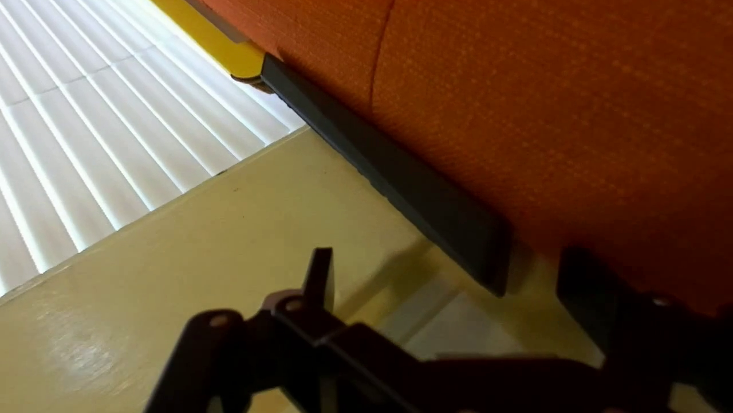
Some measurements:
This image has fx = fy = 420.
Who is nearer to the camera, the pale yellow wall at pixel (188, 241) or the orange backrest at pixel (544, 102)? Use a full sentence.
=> Looking at the pale yellow wall at pixel (188, 241) and the orange backrest at pixel (544, 102), the camera sits closer to the orange backrest.
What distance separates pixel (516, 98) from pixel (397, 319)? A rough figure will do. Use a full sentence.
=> A straight line from pixel (516, 98) to pixel (397, 319) would be 4 in long.
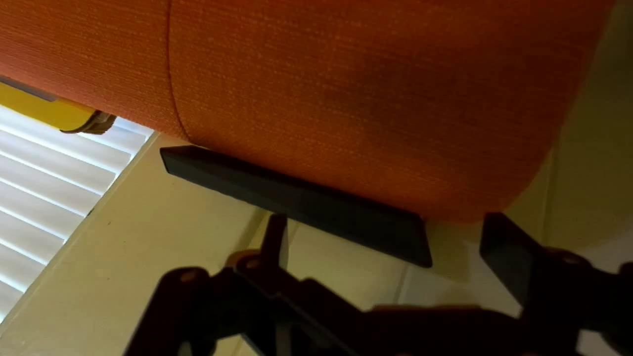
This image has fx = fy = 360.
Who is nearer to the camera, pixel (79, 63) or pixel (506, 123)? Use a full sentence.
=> Looking at pixel (79, 63) and pixel (506, 123), the camera sits closer to pixel (506, 123).
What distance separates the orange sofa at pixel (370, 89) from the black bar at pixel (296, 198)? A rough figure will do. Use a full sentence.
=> A straight line from the orange sofa at pixel (370, 89) to the black bar at pixel (296, 198) would be 3 in long.
